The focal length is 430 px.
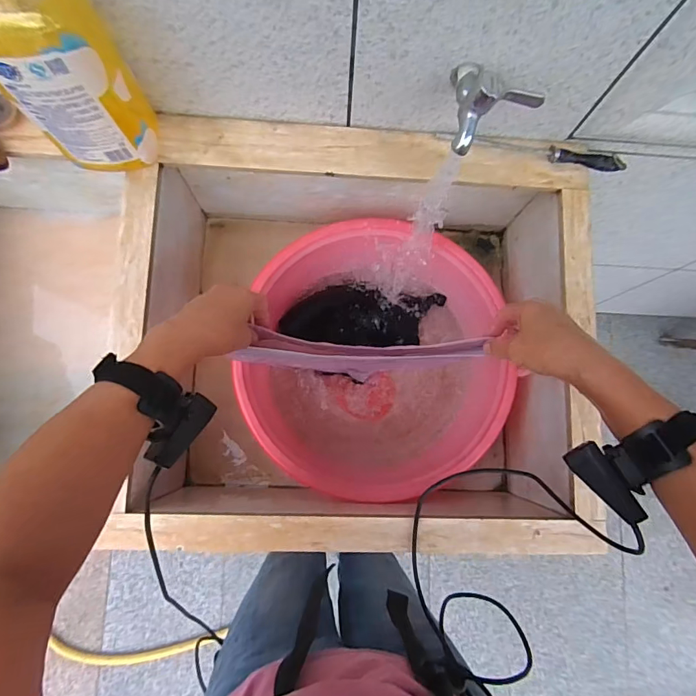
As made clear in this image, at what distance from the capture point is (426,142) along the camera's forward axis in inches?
22.41

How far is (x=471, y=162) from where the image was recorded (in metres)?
0.569

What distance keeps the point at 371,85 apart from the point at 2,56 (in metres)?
0.346

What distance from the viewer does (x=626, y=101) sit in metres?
0.496

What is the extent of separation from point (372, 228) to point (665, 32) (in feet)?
1.154

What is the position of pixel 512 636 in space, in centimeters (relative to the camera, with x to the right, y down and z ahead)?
(47.8, 84.0, 122.2)

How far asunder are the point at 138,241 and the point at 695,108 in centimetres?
67.8

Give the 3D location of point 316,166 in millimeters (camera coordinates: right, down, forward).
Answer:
(-40, -232, 561)

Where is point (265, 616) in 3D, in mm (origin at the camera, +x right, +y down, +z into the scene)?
(-115, 378, 599)

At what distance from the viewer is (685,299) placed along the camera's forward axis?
1.423 m

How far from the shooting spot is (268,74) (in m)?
0.495

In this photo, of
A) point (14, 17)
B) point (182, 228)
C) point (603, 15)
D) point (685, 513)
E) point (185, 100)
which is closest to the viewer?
point (685, 513)

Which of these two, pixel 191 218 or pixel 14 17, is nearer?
pixel 14 17

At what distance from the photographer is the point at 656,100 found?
496 millimetres

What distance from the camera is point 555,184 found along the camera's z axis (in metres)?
0.570

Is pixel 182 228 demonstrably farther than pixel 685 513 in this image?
Yes

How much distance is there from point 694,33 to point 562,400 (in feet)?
1.280

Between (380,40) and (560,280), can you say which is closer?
(380,40)

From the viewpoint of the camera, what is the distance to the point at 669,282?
1.434m

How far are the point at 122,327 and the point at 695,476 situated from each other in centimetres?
57.2

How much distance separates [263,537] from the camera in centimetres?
48.6

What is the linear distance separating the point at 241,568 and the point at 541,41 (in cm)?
133.8

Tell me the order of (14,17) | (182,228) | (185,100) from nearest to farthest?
(14,17) < (185,100) < (182,228)
